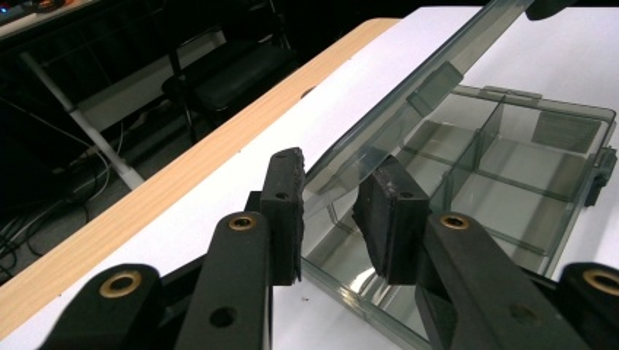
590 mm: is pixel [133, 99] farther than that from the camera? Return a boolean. true
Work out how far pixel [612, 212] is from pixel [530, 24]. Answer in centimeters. Looks like 29.2 cm.
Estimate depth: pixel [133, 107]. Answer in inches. The camera is 56.6 in from pixel [133, 107].
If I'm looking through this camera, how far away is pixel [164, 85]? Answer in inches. 44.0 in, roughly.
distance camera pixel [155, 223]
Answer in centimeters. Its depth is about 29.3 cm.
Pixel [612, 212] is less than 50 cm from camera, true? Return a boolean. true
